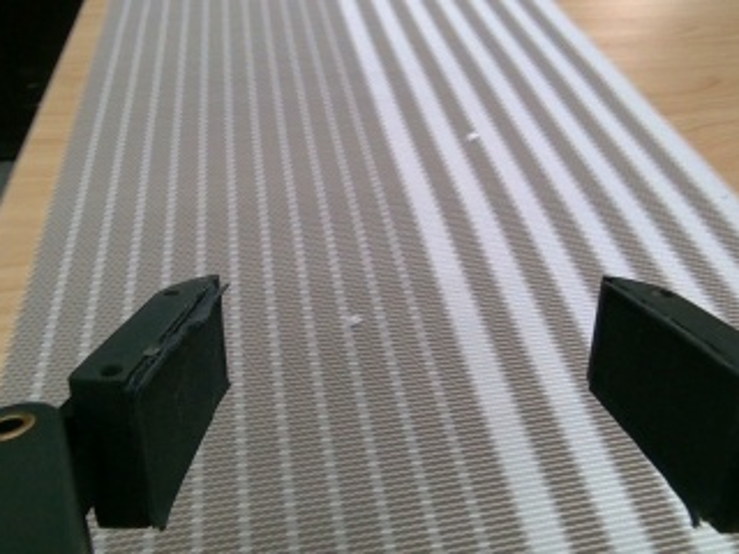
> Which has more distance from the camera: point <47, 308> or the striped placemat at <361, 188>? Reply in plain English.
The striped placemat at <361, 188> is more distant.
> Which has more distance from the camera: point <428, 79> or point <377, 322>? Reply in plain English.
Point <428, 79> is more distant.
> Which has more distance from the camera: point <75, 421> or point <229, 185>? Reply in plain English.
Point <229, 185> is more distant.
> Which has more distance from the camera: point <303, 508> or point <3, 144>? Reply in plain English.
Point <3, 144> is more distant.
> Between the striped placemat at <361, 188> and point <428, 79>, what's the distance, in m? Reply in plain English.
About 0.097 meters.
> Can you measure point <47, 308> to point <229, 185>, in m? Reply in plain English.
Around 0.086 meters, point to point.
